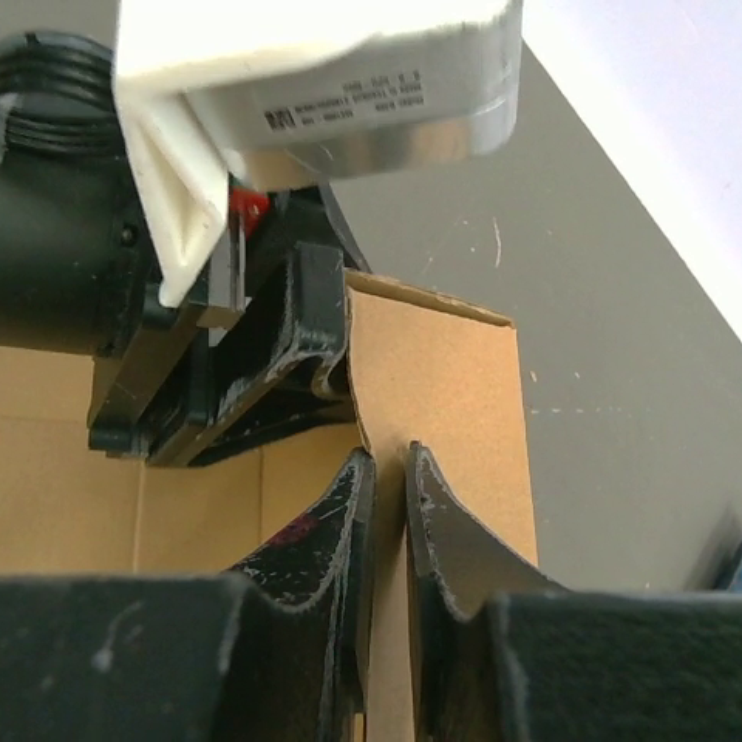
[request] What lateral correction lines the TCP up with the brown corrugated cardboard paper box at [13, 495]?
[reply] Around 15.9 cm to the left.
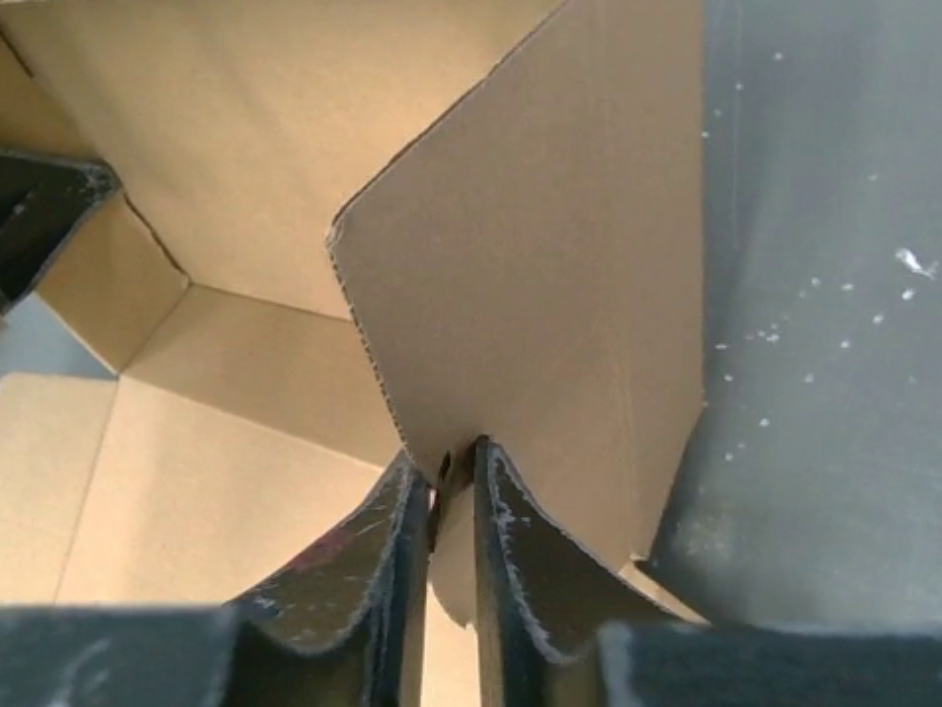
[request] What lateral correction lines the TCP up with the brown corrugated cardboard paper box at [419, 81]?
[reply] Around 1.0 cm to the left.
